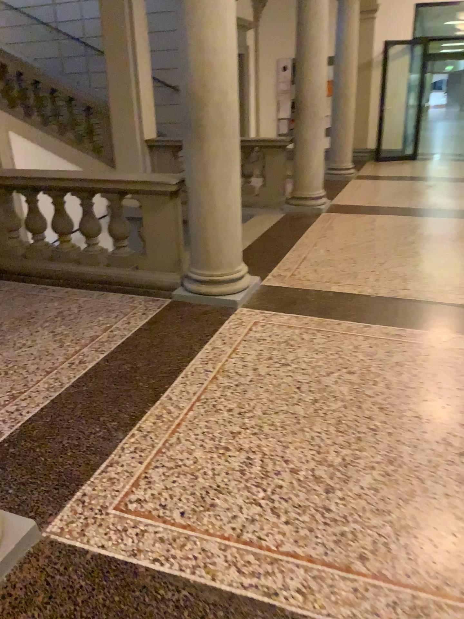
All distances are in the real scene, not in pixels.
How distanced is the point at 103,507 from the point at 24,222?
3.21 meters

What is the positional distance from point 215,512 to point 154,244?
246 cm

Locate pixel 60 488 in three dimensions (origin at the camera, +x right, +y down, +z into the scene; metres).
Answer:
(-0.67, 0.73, 2.02)

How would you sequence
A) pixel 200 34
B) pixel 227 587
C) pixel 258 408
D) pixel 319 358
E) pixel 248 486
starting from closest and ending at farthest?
pixel 227 587
pixel 248 486
pixel 258 408
pixel 319 358
pixel 200 34

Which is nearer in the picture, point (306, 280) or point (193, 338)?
point (193, 338)

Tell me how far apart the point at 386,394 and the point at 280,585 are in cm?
124

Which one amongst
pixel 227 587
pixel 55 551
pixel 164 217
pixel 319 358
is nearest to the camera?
pixel 227 587

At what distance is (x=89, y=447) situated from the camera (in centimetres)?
226

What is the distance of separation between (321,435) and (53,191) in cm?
300

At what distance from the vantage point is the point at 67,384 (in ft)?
9.04

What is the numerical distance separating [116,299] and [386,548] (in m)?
2.71

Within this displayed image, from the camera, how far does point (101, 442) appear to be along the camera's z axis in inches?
90.0

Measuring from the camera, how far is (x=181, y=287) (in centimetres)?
391

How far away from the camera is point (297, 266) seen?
14.6ft

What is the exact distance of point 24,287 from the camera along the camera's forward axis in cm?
425

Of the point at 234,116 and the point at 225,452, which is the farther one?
the point at 234,116

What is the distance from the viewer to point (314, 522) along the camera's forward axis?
184 cm

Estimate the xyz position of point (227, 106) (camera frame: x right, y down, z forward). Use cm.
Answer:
(-2, -128, 336)

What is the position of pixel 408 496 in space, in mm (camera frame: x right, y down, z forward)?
(669, 727, 1940)

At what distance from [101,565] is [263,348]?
163 centimetres

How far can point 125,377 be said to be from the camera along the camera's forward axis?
281 centimetres

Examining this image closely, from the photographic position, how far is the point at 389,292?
12.7 ft

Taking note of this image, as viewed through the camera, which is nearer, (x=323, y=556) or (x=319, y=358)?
(x=323, y=556)
